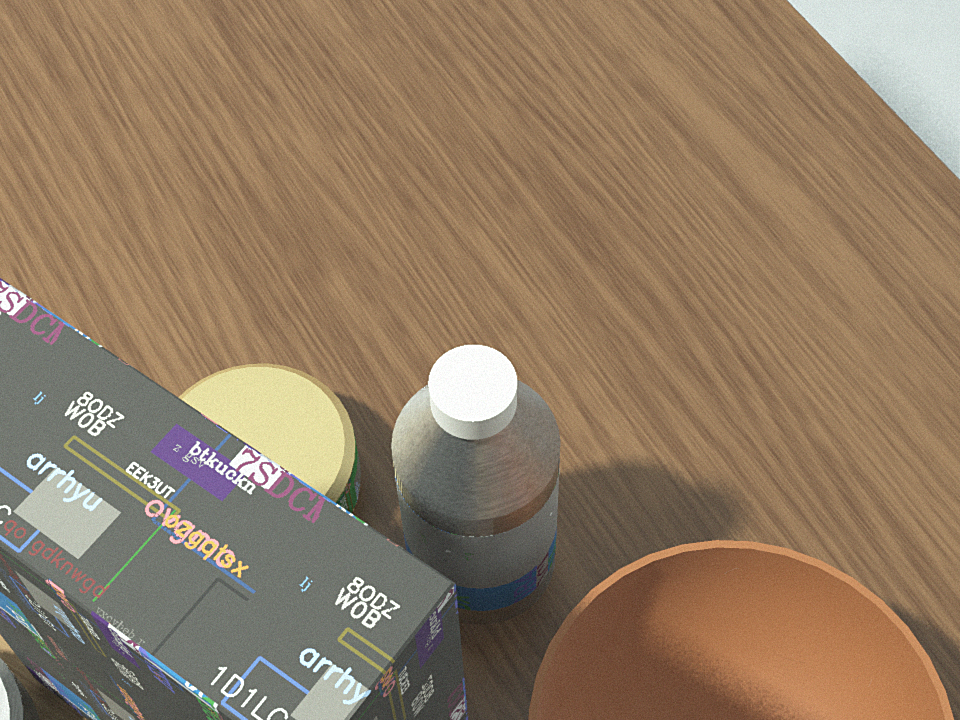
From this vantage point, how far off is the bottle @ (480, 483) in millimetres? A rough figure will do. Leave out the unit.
542
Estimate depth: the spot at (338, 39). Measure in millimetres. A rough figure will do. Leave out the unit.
800
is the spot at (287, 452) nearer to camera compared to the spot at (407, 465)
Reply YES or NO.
NO.
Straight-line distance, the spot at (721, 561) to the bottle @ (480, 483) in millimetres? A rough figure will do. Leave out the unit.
108
